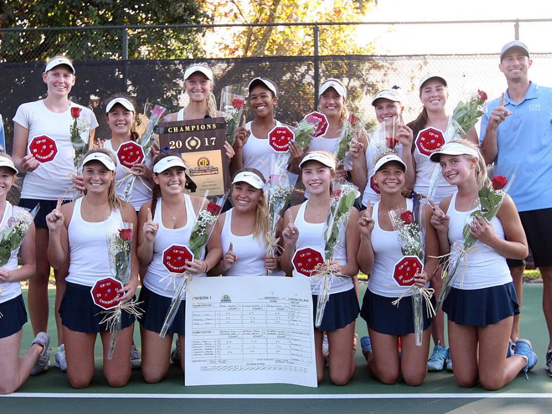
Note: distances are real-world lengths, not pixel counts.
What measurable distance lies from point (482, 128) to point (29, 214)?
9.45ft

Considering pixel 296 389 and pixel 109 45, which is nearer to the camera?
pixel 296 389

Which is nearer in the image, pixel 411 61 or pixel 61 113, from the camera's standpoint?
pixel 61 113

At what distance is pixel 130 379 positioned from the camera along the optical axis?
4.39 meters

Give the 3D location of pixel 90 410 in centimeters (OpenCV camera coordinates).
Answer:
(-95, 104, 373)

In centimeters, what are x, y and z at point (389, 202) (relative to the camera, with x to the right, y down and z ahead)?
(67, -2, 437)

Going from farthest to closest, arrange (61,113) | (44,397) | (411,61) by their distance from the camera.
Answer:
(411,61)
(61,113)
(44,397)

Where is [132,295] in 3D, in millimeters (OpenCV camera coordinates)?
(-828, 510, 4230)

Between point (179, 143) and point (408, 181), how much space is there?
148 cm

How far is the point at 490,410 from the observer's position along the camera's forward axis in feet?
12.3

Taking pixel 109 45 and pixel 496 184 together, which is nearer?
pixel 496 184

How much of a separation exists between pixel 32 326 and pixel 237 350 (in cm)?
147

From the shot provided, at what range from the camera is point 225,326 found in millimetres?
4326

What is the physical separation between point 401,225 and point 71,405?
6.67ft

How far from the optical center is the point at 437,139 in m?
4.63

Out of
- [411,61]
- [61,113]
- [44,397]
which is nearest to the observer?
[44,397]

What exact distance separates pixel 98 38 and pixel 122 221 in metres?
5.09

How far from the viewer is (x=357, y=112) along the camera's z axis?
760cm

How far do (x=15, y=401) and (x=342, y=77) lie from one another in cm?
495

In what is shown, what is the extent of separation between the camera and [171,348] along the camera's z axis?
15.5 feet

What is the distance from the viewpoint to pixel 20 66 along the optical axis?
7.86m

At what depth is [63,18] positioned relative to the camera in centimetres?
1067

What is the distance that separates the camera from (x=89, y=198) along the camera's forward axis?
4.33 meters
